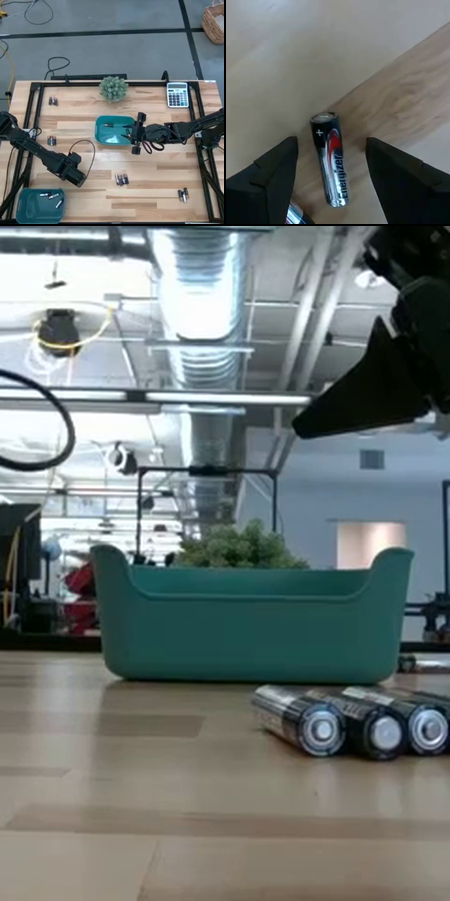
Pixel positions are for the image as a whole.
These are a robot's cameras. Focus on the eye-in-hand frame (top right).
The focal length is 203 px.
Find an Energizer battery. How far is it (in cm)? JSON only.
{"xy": [329, 159], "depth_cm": 9.5}
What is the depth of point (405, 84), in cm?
9.5
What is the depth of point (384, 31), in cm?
8.7
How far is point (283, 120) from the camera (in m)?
0.100
